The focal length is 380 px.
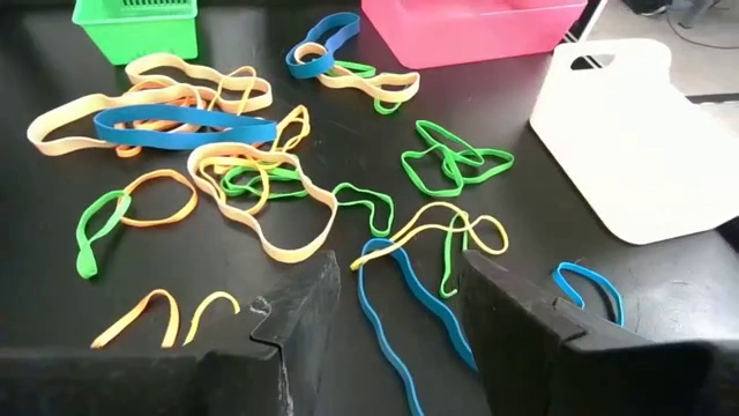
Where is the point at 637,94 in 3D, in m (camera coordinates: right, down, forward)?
(0.290, -0.118, 0.398)

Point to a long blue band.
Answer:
[403, 312]

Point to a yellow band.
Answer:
[437,223]

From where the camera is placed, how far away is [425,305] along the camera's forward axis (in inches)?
10.83

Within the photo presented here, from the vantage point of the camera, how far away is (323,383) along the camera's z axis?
0.237 m

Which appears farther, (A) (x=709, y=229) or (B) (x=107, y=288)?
(A) (x=709, y=229)

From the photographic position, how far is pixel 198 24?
478 millimetres

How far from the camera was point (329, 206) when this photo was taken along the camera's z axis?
1.055ft

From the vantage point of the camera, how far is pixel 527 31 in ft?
1.522

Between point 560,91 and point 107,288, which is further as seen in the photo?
point 560,91

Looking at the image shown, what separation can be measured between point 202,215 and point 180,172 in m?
0.054

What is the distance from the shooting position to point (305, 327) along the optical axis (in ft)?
0.234

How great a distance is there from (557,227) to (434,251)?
0.119m

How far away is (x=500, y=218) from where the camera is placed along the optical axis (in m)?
0.331

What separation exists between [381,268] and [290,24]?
37.4 cm

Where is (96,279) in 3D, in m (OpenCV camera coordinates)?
(-0.192, 0.053, 0.264)

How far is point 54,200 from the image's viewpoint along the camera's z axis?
30.1 cm

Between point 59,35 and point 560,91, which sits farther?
point 59,35

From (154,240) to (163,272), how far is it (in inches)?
1.17
